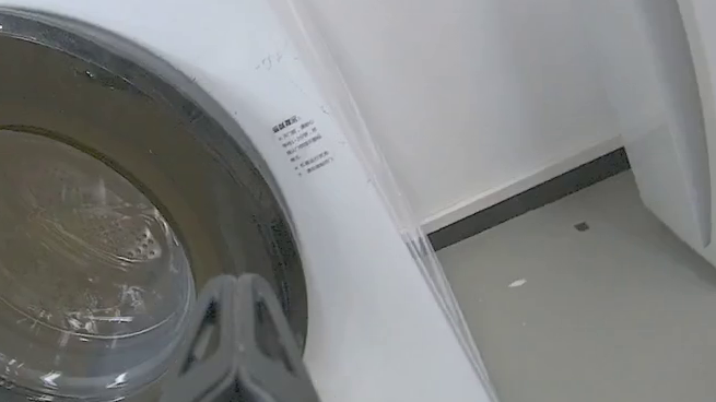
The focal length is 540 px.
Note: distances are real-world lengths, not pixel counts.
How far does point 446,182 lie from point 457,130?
0.09m

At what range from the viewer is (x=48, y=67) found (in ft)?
1.10

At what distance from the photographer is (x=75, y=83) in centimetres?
33.9

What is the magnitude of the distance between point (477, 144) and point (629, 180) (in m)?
0.25

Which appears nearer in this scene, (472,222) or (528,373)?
(528,373)

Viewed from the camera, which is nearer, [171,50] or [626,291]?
[171,50]

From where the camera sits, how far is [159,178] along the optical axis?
1.237 feet

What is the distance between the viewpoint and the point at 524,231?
1.00 meters

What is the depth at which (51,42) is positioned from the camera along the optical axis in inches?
12.92

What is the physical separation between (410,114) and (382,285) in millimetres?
507

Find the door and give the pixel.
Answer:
[33, 246]

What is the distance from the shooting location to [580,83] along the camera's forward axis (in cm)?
93.1

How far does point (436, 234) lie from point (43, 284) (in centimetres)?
70.7

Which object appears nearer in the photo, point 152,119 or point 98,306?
point 152,119

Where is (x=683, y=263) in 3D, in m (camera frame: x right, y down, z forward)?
(0.416, 0.086, 0.799)

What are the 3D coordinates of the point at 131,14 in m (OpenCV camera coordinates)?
(-0.153, -0.130, 0.358)

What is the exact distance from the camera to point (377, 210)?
437 mm

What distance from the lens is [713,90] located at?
23.33 inches
